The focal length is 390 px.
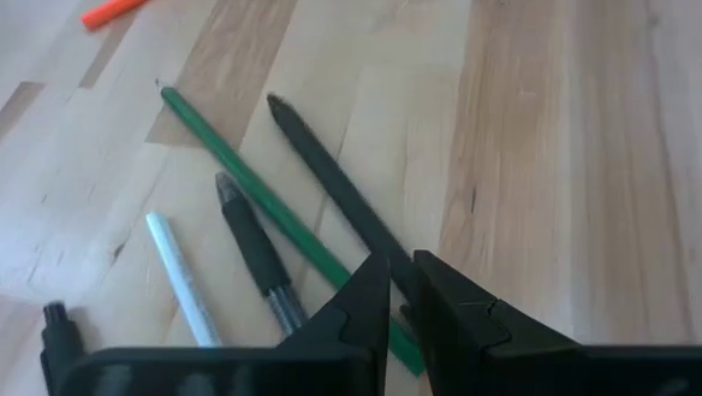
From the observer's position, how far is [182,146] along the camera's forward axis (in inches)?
6.76

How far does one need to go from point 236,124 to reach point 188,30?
0.237ft

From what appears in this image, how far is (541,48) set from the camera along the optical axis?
6.58 inches

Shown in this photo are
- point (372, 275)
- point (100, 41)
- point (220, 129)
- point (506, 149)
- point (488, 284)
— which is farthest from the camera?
point (100, 41)

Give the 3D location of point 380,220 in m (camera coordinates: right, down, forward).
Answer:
(0.010, 0.008, 0.138)

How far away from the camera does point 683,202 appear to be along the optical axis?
130 millimetres

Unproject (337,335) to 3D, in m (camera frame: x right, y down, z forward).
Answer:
(-0.002, 0.022, 0.062)

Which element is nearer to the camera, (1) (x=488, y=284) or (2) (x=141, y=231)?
(1) (x=488, y=284)

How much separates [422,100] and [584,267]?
8.8cm

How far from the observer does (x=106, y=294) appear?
147mm

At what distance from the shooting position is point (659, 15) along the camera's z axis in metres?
0.17

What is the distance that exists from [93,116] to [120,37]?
0.05 meters

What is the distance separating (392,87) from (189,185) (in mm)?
95

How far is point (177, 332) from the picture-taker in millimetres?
136

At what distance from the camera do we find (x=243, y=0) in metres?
0.21

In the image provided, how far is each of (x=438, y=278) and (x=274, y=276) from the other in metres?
0.07

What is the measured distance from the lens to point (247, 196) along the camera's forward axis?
0.15 meters

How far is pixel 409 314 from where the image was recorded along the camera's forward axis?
125 mm

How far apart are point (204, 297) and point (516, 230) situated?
112 millimetres

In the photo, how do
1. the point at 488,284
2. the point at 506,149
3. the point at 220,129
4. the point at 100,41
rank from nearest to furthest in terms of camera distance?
the point at 488,284 → the point at 506,149 → the point at 220,129 → the point at 100,41

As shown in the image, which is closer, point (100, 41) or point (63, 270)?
point (63, 270)

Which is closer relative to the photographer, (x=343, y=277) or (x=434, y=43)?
(x=343, y=277)

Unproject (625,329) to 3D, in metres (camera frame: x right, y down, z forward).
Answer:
(0.084, 0.040, 0.116)
